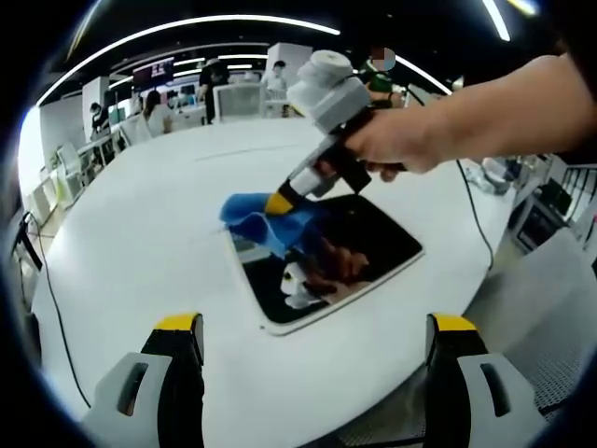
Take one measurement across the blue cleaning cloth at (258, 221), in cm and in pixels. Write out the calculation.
Physical size: about 13.2 cm
Edge pixels: (220, 213), (320, 236)
Size in pixels = sqrt((320 - 220)^2 + (236 - 213)^2) = 103 px
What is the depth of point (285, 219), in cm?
23.5
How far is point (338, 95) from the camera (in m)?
0.141
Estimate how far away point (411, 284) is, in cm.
20.7
